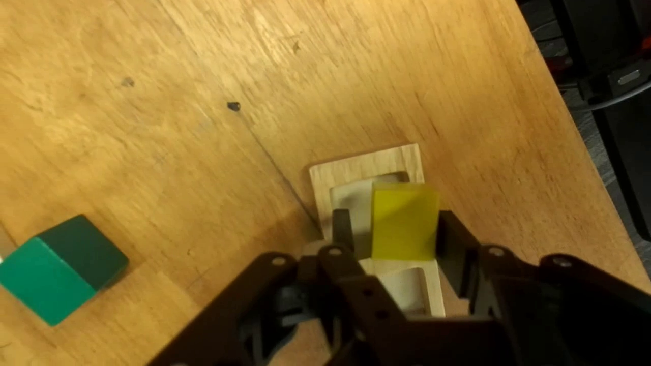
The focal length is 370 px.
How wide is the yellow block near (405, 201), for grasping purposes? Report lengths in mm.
Around 28 mm.
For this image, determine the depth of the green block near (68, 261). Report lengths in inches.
Around 5.9 in.
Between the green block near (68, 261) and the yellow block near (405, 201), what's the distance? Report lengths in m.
Around 0.139 m.
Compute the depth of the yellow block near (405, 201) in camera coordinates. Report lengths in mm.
Around 157 mm.
